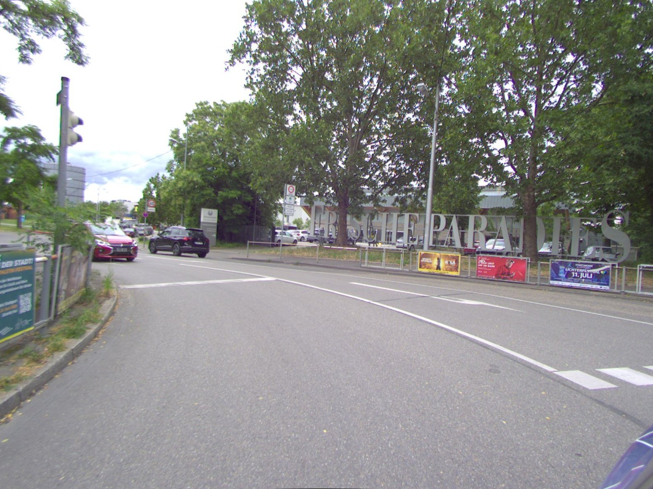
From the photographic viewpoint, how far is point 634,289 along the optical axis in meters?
13.6

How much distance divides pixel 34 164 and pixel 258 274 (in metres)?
53.7

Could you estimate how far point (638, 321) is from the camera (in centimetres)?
769

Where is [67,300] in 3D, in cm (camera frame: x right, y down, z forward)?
(-364, 76, 567)

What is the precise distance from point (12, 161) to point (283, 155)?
42.2 m

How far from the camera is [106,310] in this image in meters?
6.29

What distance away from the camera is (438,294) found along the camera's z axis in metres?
9.85

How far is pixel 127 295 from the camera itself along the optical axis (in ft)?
26.9

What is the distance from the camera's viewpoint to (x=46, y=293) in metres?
4.78

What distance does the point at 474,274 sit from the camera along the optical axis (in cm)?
1700

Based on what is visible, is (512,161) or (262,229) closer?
(512,161)

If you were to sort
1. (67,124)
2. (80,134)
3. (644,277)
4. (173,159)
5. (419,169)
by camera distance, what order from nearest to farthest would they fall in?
(67,124) → (80,134) → (644,277) → (419,169) → (173,159)

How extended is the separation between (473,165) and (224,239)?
25.4m

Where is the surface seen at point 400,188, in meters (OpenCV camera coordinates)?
(5.73, -4.21, 31.48)

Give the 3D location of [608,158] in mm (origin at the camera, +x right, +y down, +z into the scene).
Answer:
(12256, -3601, 17678)

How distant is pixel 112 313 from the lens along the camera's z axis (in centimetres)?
644

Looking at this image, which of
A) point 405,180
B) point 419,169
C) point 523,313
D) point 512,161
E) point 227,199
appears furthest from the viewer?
point 227,199

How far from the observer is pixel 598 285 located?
560 inches

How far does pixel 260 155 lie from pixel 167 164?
16.2 meters

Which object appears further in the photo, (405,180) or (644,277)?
(405,180)

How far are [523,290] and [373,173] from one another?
1402cm

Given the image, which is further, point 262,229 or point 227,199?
point 262,229

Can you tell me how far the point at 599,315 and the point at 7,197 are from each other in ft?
202
